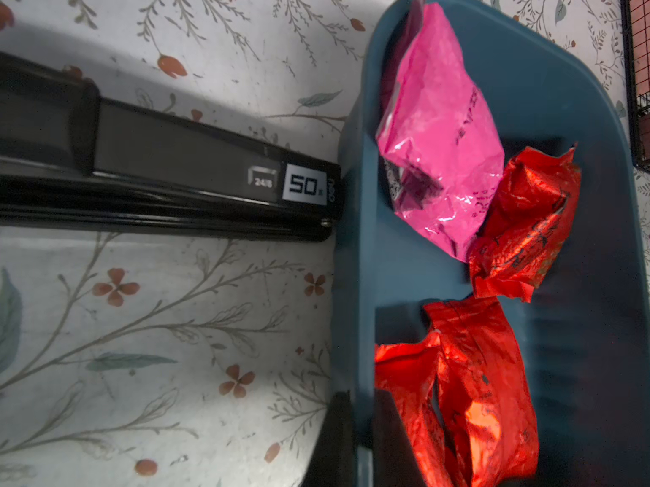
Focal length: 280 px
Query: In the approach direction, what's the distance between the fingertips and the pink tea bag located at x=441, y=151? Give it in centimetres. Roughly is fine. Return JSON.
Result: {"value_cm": 4}
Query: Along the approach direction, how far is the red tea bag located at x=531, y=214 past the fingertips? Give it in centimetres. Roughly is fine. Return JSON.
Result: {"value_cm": 9}
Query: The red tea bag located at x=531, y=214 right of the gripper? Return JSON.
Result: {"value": true}
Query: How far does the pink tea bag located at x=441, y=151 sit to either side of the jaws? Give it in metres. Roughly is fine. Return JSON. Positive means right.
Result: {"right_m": 0.03}
